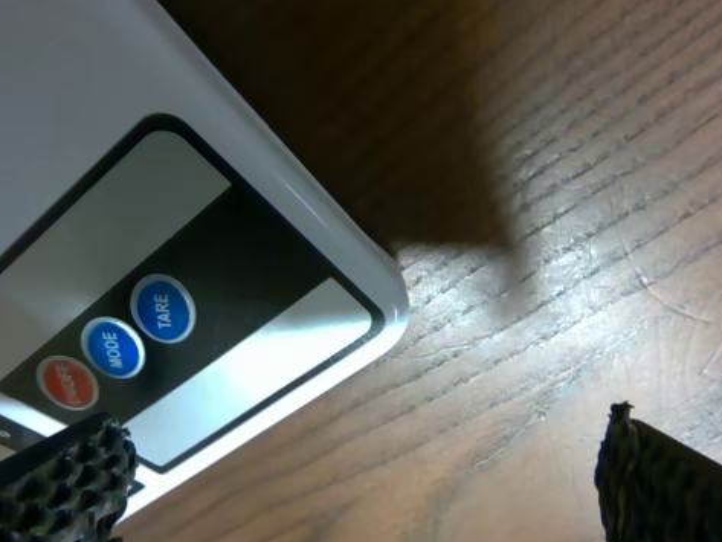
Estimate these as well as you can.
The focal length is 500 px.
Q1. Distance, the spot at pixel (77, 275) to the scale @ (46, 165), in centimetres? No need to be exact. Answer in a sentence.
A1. The direct distance between the spot at pixel (77, 275) and the scale @ (46, 165) works out to 2 centimetres.

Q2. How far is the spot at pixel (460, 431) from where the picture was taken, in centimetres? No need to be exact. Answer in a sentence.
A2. Relative to the camera, the spot at pixel (460, 431) sits at a depth of 13 centimetres.

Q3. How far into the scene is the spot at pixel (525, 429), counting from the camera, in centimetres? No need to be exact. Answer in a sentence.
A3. From the viewpoint of this photo, the spot at pixel (525, 429) is 13 centimetres away.

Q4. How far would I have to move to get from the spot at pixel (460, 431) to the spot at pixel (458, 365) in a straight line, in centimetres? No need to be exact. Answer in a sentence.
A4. The real-world distance between the spot at pixel (460, 431) and the spot at pixel (458, 365) is approximately 2 centimetres.

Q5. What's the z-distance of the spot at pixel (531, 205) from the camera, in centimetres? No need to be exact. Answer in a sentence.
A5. Looking through the camera, the spot at pixel (531, 205) is about 10 centimetres away.

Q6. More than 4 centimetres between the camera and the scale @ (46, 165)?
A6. yes

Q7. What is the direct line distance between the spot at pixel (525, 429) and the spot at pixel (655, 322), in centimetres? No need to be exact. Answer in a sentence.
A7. The estimated distance from the spot at pixel (655, 322) to the spot at pixel (525, 429) is 4 centimetres.

